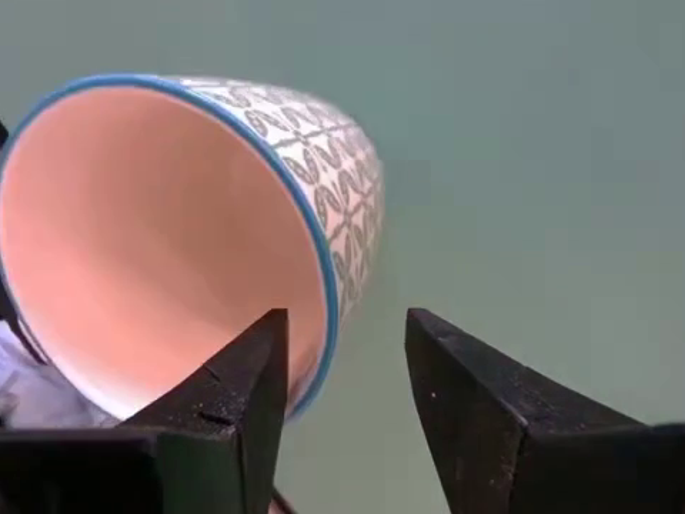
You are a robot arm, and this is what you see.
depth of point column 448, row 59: 163 millimeters.
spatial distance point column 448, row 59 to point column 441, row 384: 121 millimeters.
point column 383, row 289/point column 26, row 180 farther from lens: Point column 383, row 289.
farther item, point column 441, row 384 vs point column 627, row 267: Point column 627, row 267.
